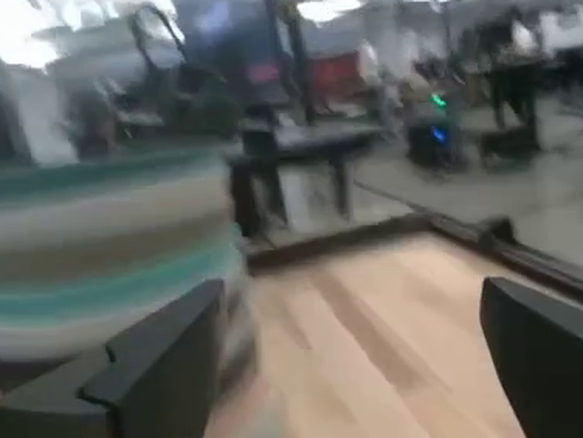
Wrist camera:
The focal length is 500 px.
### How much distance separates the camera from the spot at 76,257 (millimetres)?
220

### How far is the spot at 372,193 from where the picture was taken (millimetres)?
4868

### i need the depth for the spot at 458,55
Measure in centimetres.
502.7

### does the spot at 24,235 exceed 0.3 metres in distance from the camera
No

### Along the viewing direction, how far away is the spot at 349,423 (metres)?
0.406

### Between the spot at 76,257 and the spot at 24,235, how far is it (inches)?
0.9

